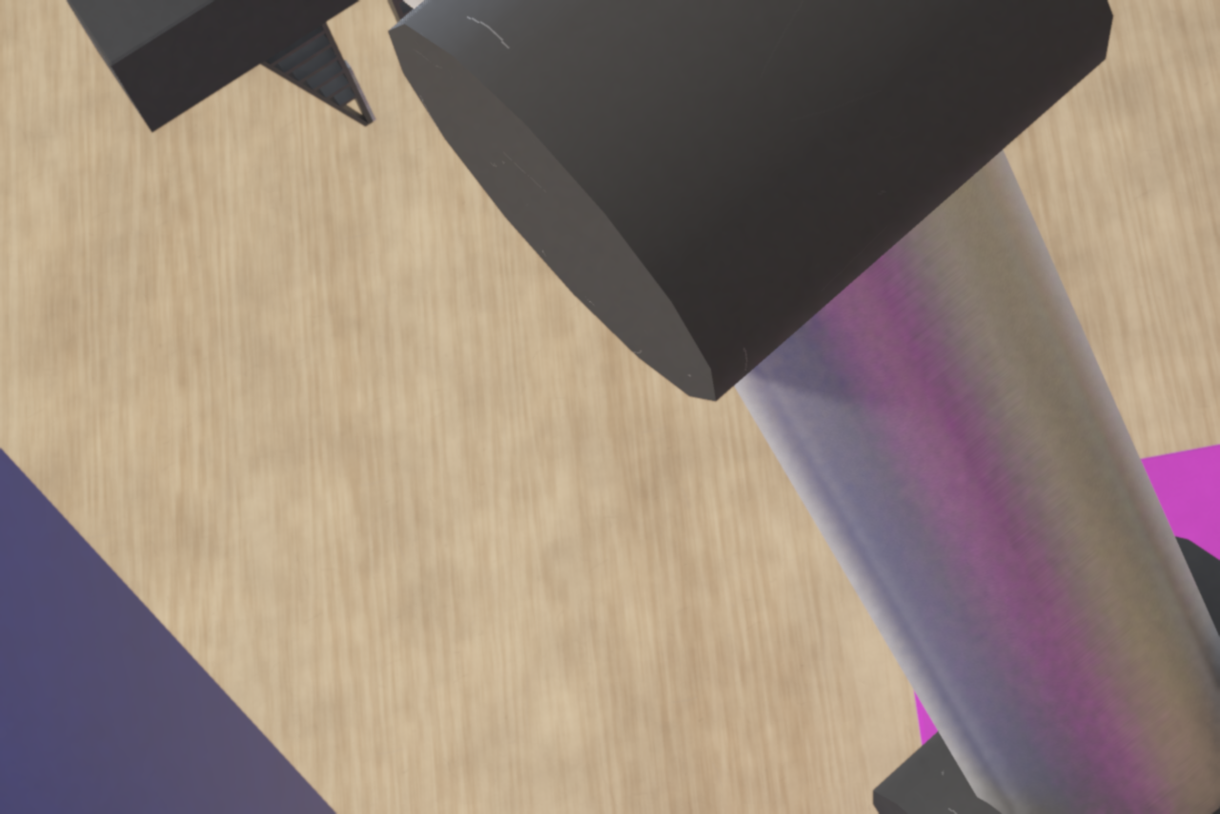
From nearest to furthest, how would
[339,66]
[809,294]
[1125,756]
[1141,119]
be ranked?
[809,294]
[1125,756]
[339,66]
[1141,119]

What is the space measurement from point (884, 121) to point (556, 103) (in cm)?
6.5

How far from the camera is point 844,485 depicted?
727 millimetres

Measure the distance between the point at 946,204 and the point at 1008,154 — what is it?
1.460 meters

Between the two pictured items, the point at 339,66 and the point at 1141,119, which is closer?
the point at 339,66

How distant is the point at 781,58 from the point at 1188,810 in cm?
31.1

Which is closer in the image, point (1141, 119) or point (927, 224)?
point (927, 224)

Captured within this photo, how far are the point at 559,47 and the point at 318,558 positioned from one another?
59.11 inches

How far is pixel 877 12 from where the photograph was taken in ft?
2.029

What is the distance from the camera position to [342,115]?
2.247 meters

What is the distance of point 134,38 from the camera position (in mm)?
953

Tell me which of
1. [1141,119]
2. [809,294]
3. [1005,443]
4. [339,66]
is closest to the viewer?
[809,294]

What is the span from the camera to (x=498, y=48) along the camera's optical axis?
0.618 metres

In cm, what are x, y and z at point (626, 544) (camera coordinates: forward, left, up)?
(204.8, -1.1, -8.8)

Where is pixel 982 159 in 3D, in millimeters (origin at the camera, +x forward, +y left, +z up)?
(660, -76, 51)

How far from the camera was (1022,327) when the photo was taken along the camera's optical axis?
2.313 feet

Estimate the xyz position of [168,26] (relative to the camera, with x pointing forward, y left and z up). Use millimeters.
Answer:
(953, 131, 113)

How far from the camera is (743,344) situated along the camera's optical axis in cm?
63.7

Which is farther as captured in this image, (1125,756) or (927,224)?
(1125,756)

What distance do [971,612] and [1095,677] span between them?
4.7 cm

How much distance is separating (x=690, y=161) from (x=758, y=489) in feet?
4.719

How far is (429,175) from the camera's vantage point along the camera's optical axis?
2.208m

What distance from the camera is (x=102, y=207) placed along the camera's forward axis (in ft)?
7.414
